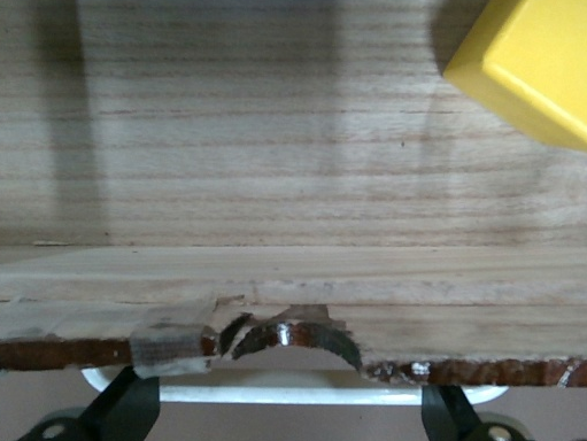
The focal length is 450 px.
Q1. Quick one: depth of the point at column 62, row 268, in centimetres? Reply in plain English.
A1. Maybe 16.3 cm.

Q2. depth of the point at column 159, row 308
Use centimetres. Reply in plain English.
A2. Somewhere near 12.5 cm.

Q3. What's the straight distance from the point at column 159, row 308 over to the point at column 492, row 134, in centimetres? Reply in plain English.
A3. Looks like 13.8 cm.

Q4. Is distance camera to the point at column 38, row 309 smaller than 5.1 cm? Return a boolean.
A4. false

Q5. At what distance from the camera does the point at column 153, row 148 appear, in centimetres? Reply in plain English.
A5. Maybe 18.5 cm.

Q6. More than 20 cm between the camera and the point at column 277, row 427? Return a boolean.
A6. true

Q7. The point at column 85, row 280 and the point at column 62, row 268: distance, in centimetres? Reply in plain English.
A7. roughly 2.5 cm

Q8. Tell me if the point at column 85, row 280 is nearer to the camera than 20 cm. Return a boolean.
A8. true

